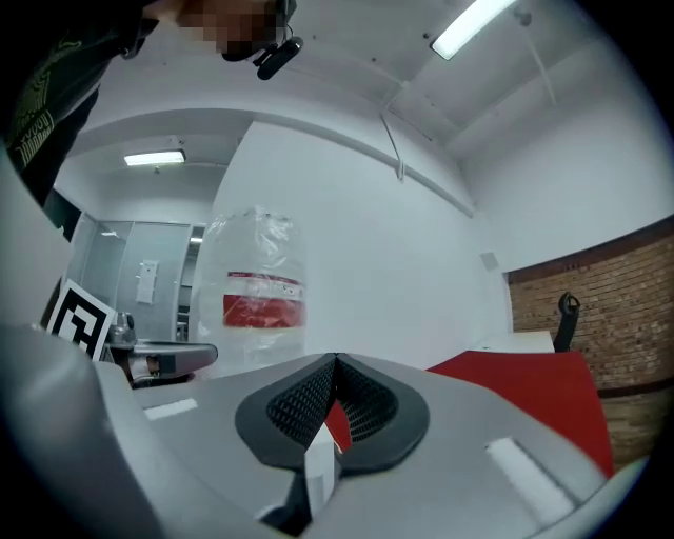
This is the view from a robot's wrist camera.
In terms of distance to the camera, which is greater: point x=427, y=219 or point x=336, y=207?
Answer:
I think point x=427, y=219.
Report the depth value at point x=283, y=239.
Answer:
The depth is 321 millimetres.
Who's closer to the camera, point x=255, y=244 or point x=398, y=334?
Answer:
Point x=255, y=244, I think.
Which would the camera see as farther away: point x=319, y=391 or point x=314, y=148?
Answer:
My answer is point x=314, y=148.
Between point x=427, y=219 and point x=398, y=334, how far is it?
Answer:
Somewhere around 814 millimetres.
